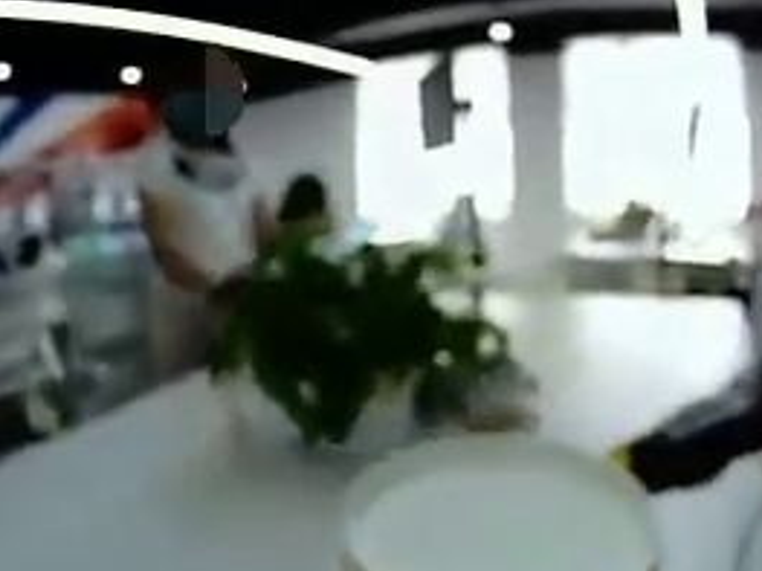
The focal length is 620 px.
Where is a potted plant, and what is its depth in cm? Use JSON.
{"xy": [340, 334], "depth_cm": 69.4}
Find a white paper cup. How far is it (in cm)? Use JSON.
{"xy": [502, 552], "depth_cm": 9.1}
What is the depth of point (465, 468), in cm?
11.0
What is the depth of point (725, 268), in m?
2.971
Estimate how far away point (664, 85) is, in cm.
474.7
